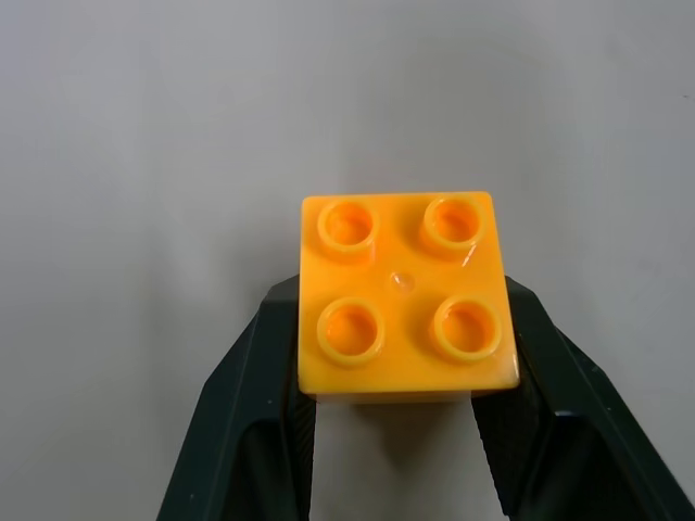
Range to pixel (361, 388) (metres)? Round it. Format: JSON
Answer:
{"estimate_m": 0.06}
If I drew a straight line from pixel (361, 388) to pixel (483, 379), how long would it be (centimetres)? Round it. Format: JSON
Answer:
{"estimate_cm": 2}
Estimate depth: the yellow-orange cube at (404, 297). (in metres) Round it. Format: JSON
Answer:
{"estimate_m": 0.07}
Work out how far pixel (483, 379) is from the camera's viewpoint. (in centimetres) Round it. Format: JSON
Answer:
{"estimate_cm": 6}
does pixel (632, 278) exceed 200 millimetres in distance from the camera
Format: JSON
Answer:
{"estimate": false}
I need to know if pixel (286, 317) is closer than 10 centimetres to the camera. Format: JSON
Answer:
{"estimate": true}
